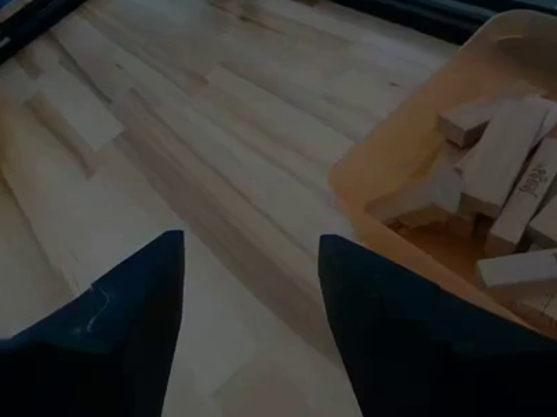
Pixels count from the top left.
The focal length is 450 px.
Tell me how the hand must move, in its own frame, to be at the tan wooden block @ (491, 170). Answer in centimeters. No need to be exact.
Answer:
right by 15 centimeters, down by 3 centimeters, forward by 14 centimeters
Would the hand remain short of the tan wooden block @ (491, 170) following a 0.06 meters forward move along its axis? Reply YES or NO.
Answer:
YES
